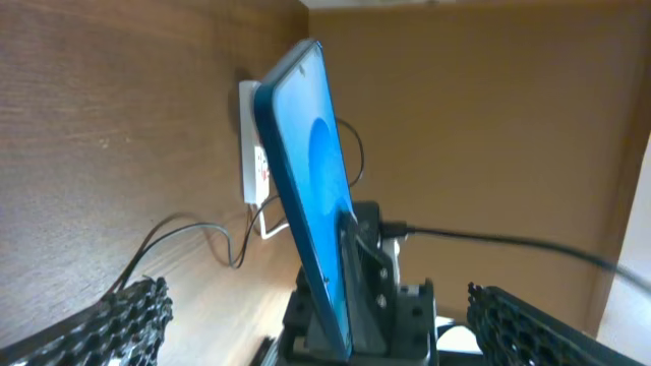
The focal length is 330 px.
1. what correction lines the end effector up with the phone seen at x=307, y=183? horizontal and vertical
Answer in metres.
0.006 m left; 0.019 m up.
2. How much farther forward along the approach axis is the phone seen at x=307, y=183 than the fingertips, in metres?
0.038 m.
